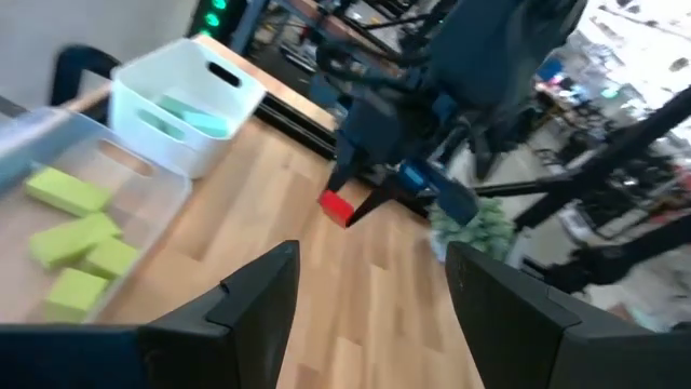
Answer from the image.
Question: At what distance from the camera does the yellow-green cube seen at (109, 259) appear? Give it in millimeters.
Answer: 292 millimeters.

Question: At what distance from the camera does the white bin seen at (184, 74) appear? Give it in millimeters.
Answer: 523 millimeters.

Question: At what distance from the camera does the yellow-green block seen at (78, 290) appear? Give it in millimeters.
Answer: 266 millimeters.

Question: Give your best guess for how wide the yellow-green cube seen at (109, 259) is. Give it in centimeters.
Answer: It measures about 3.2 centimeters.

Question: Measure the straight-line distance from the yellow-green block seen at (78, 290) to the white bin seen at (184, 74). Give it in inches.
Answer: That's roughly 14.4 inches.

